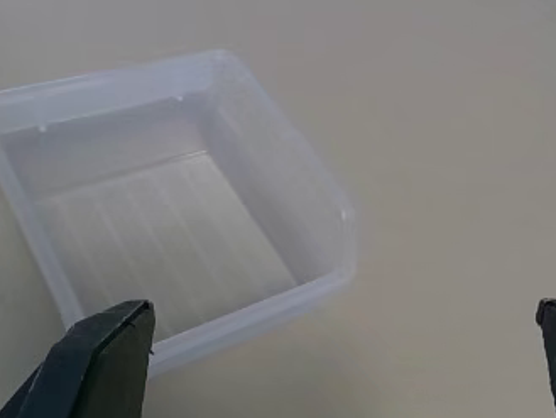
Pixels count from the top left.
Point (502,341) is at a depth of 254 mm.
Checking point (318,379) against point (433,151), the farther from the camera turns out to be point (433,151).
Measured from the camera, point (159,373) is 221 mm away.
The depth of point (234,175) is 285 mm.
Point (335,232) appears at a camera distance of 264 mm.
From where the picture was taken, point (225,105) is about 299 mm away.
